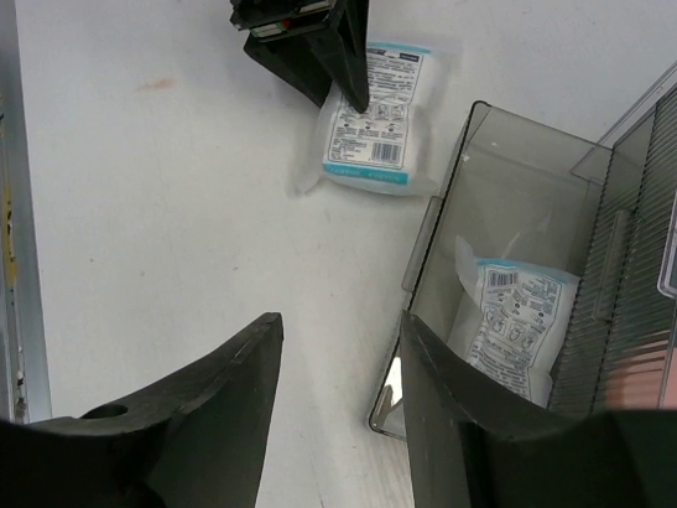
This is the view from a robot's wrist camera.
How much distance lies between the spot at 339,40 and the white-blue plastic sachet seen at 517,321, point to point? Reply in plain English.
distance from the spot at 339,40 to the white-blue plastic sachet seen at 517,321 is roughly 0.206 m

The spot at 563,264 vs the white-blue plastic sachet seen at 517,321: is the first one nearer the camera?
no

Check whether the distance from the camera to the spot at 125,51 is below 0.7 m.
yes

What depth would a depth sensor at the camera report for the spot at 166,454? Reply in plain English.
The spot at 166,454 appears at a camera distance of 0.064 m.

what is distance of the spot at 494,291 to the camera
Reply in plain English.
The z-distance from the camera to the spot at 494,291 is 0.307 m.

How far are the spot at 125,51 and the spot at 166,454 from each other? Reply in plain English.
distance from the spot at 125,51 to the spot at 166,454 is roughly 0.430 m

does the camera sit more than 0.4 m from the spot at 339,40
no

I want to know how far the spot at 53,32 is from the camera. Reply in plain English.
The distance from the camera to the spot at 53,32 comes out to 0.418 m.

